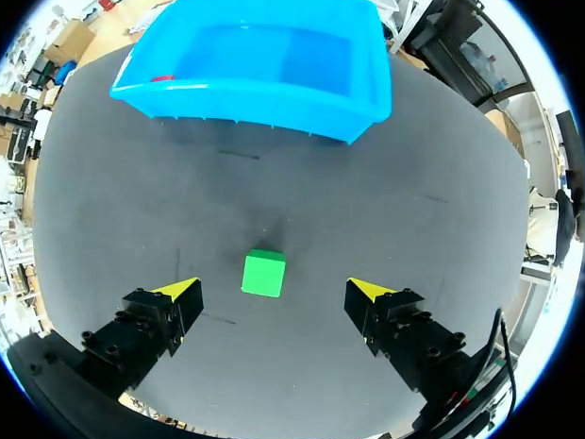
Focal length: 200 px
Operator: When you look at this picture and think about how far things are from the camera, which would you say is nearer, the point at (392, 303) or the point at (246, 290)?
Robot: point at (392, 303)
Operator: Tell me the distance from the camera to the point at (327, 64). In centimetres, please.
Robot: 15.9
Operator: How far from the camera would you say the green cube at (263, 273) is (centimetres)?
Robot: 14.0
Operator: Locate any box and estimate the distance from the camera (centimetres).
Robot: (257, 86), 9.6 centimeters
